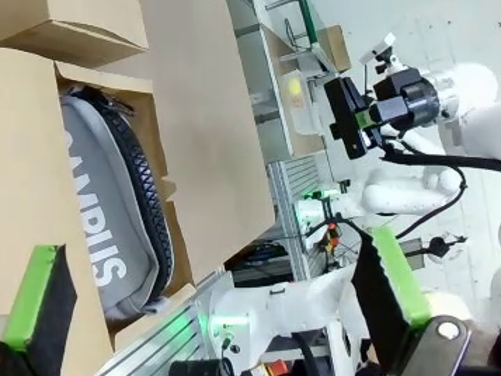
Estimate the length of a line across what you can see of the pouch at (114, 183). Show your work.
Physical size ~ 21.3 cm
Edges: (92, 88), (146, 313)
Apparent size = sqrt((146 - 92)**2 + (313 - 88)**2) = 231 px
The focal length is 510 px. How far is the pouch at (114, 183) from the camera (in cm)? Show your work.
Distance = focal length * physical size / apparent size = 510 * 21.3 / 231 = 47.0 cm
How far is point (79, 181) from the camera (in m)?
0.45
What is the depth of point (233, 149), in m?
1.03
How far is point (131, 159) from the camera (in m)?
0.44
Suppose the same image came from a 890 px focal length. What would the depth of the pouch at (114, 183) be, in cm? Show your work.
Distance = focal length * physical size / apparent size = 890 * 21.3 / 231 = 82.1 cm
